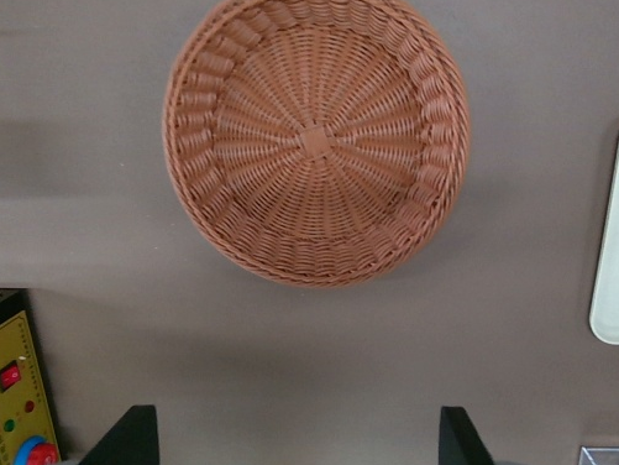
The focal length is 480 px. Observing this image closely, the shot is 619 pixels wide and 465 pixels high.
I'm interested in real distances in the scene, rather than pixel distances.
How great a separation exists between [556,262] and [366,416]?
300 mm

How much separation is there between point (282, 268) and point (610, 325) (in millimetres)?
390

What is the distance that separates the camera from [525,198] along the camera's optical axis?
20.03 inches

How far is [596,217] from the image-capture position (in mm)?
506

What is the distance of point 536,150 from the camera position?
19.46 inches

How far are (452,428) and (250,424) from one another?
0.551 m

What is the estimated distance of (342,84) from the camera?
490mm

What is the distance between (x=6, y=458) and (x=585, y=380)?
688 mm

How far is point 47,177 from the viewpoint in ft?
1.834

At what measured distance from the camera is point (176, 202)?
55.1 centimetres

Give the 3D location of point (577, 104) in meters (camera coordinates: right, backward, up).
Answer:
(0.273, -0.478, 0.130)

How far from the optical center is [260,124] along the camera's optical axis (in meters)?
0.508

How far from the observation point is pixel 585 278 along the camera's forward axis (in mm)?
525

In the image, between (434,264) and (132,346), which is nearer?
(434,264)

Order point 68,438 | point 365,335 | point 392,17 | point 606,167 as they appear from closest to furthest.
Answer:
point 392,17 < point 606,167 < point 365,335 < point 68,438

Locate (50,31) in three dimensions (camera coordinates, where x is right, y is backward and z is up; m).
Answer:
(-0.264, -0.517, 0.204)

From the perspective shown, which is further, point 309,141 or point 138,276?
point 138,276
